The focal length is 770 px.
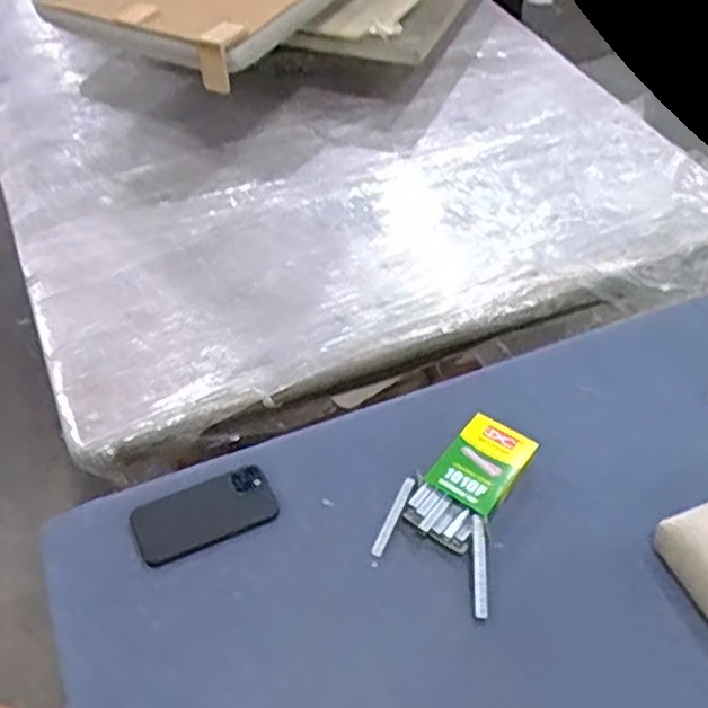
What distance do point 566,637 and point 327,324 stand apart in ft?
1.651

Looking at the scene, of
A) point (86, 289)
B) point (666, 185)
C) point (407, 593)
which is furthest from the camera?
point (666, 185)

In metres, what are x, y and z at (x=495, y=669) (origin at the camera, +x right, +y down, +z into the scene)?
(0.127, 0.283, 0.685)

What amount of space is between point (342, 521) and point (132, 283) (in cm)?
49.1

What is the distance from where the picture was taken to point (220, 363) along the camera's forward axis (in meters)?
0.983

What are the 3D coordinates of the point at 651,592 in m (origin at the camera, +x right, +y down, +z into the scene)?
(0.276, 0.223, 0.726)

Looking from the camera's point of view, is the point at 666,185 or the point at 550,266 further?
the point at 666,185

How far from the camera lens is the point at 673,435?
0.868m

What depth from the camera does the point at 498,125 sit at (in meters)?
1.294

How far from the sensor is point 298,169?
1.222m

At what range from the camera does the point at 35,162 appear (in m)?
1.265

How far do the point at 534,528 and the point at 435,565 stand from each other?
0.358ft

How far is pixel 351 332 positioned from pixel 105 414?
0.329 metres

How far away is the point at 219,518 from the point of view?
793mm

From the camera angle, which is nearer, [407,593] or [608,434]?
[407,593]

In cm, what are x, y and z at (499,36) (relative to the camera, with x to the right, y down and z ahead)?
(26.2, -57.3, 148.1)

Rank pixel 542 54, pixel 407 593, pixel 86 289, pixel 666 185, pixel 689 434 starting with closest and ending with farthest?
pixel 407 593
pixel 689 434
pixel 86 289
pixel 666 185
pixel 542 54

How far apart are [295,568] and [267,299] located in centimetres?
41.5

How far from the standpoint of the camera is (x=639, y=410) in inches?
35.28

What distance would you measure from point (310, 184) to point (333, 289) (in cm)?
20.7

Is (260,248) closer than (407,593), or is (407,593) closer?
(407,593)

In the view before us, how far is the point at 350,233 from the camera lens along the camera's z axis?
44.48 inches

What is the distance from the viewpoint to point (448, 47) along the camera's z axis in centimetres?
147.9
